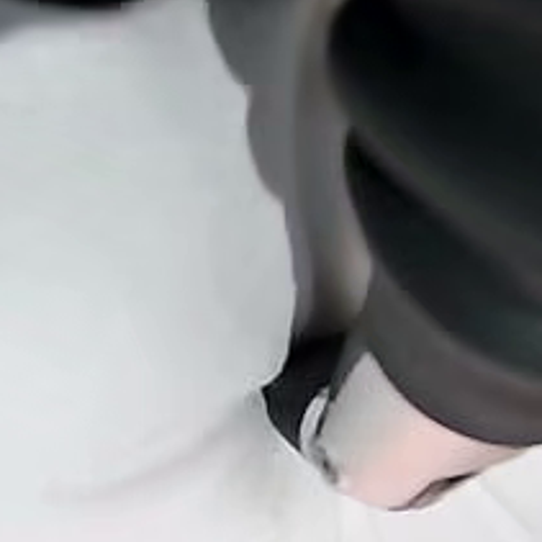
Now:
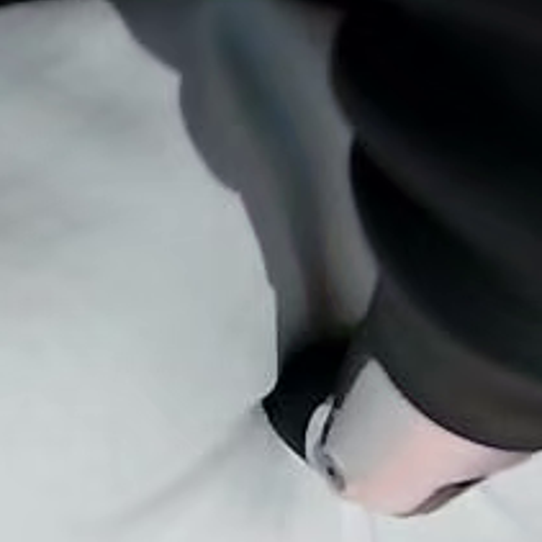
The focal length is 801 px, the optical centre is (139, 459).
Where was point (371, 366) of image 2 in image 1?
on the gripper
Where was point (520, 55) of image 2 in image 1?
on the gripper
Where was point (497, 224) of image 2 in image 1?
on the gripper
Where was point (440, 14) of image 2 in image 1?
on the gripper
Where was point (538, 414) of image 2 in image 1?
on the gripper
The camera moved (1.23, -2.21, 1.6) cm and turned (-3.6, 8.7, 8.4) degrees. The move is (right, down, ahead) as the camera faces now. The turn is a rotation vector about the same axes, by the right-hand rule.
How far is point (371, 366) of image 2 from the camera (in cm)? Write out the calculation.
Match in image 1: it moves with the camera, so can't triangulate
Estimated depth ≈ 8.8 cm
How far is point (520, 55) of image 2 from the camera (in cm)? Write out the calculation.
Match in image 1: it moves with the camera, so can't triangulate
Estimated depth ≈ 5.6 cm
